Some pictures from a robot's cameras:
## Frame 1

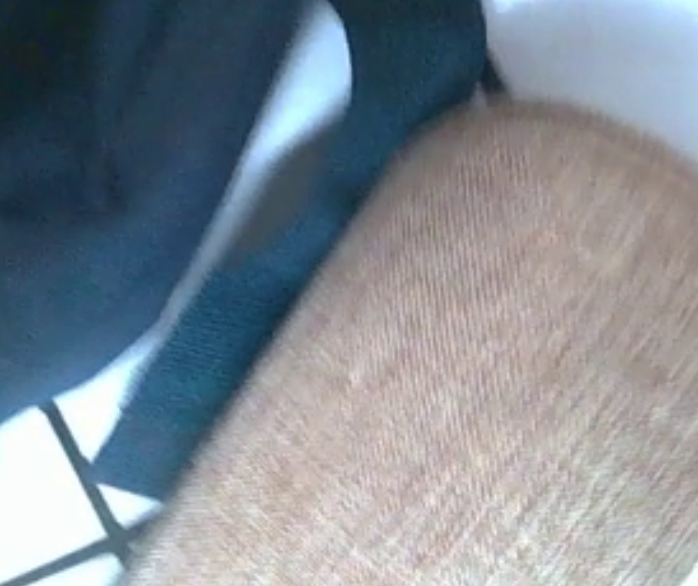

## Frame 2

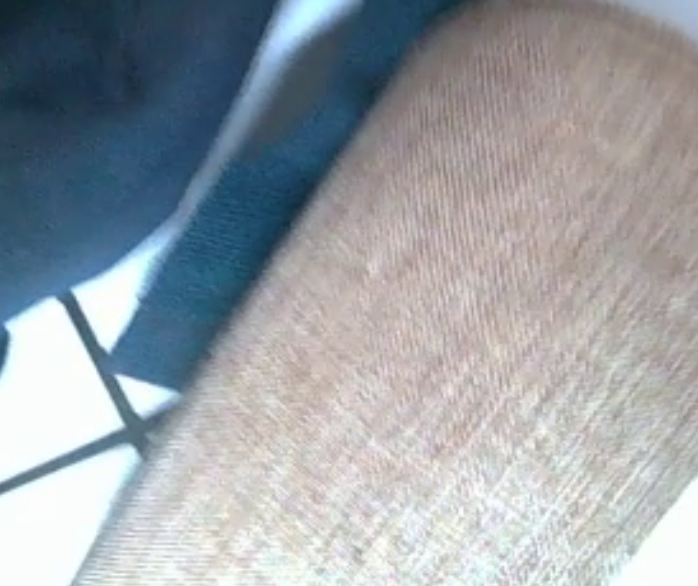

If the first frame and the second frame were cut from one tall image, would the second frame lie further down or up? Down.
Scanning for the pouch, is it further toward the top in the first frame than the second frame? No.
